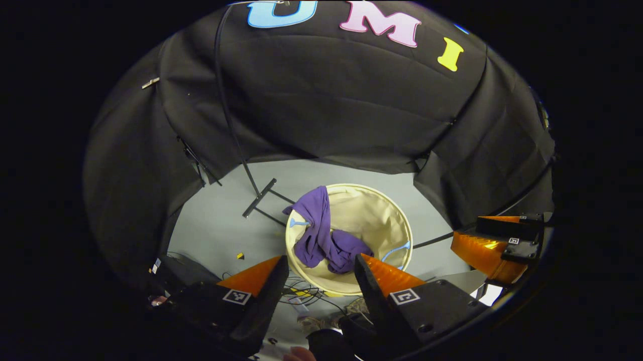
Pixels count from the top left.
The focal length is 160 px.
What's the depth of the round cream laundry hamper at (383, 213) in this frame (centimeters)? 55.6 centimeters
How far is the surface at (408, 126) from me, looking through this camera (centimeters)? 80.1 centimeters
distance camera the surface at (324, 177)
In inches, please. 42.3 inches
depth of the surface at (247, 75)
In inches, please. 19.2 inches
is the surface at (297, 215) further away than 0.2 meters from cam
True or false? True
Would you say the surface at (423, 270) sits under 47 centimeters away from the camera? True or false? False
